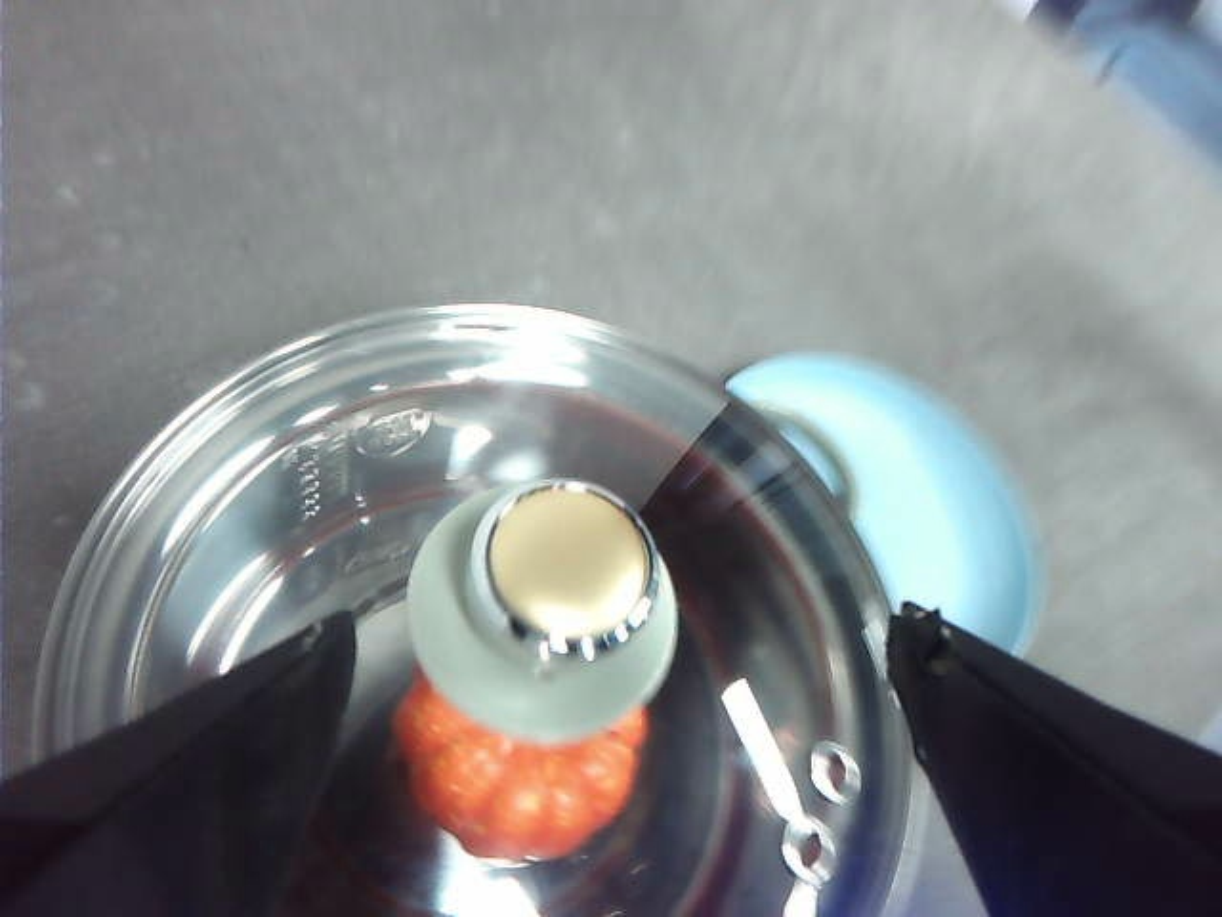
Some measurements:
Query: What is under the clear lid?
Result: A bumpy orange-red object that looks like a small pumpkin is under the clear lid.
Query: How much jaw opening does the lid knob seen at (556, 593) require, in meters? Roughly is fine. Format: JSON
Result: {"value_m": 0.06}
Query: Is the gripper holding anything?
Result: No, the gripper's jaws look open and don't appear to be holding anything.
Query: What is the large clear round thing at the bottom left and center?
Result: A glass lid
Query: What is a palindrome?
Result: A palindrome is a word or phrase that reads the same forwards and backwards.
